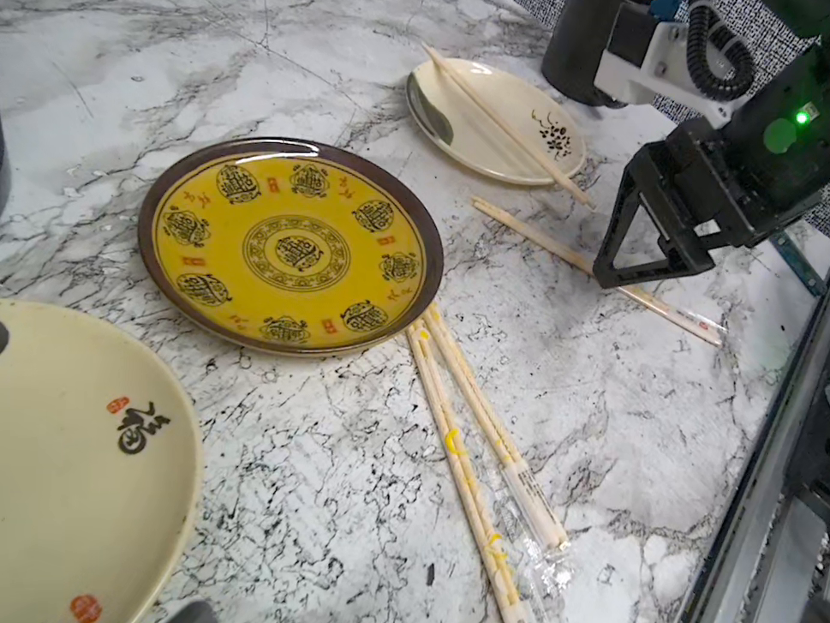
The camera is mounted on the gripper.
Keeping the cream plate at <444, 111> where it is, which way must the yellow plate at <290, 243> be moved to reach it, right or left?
Right.
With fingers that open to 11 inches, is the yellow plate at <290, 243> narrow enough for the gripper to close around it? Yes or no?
Yes.
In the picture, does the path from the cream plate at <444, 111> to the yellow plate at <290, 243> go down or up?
Down.
